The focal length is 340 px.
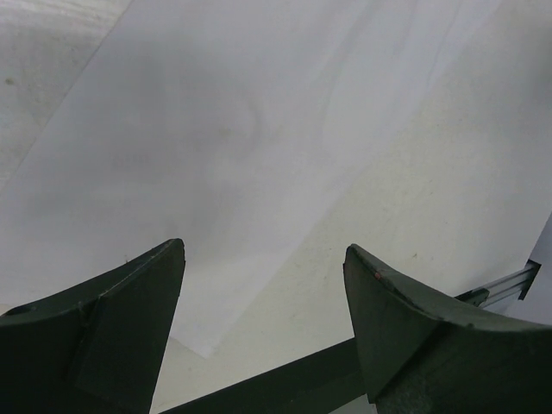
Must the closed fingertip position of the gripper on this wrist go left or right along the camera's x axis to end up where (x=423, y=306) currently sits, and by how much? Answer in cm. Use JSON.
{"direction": "right", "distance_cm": 4.0}

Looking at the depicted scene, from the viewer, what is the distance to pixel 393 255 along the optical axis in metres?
0.396

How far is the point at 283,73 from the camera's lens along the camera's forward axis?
22.9cm

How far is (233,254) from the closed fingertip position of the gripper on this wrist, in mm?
123

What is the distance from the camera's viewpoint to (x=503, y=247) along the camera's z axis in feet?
1.897

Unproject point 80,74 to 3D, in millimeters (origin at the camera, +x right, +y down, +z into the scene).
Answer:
(-98, -69, 170)

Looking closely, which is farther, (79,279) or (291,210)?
(291,210)

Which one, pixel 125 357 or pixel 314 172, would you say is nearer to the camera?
pixel 125 357

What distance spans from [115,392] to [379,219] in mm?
308

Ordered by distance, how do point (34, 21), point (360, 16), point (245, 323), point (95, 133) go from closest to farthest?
1. point (34, 21)
2. point (95, 133)
3. point (360, 16)
4. point (245, 323)

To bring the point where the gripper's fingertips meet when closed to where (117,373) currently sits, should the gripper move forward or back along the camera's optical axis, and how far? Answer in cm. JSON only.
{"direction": "back", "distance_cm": 6.1}

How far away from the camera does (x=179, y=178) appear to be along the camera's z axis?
0.220 meters

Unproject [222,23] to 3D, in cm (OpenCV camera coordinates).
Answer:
(-3.0, -10.9, 19.6)

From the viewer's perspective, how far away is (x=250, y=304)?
0.301 metres

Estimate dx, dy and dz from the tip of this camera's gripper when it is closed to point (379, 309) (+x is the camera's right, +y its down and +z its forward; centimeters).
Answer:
(3.5, 1.1, -5.1)

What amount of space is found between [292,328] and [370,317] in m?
0.258

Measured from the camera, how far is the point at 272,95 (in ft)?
0.759

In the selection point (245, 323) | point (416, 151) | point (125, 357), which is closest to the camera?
point (125, 357)

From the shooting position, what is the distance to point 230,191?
0.244m

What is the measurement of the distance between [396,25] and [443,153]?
0.159 m

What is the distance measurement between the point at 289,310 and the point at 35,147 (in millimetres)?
250

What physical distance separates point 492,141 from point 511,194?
145mm

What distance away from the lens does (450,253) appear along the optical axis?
0.476m

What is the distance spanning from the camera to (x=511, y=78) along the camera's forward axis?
0.381m

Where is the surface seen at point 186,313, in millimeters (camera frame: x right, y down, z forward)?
(-69, 81, 267)

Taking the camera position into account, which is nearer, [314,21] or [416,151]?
[314,21]

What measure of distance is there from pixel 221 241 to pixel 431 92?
9.45 inches
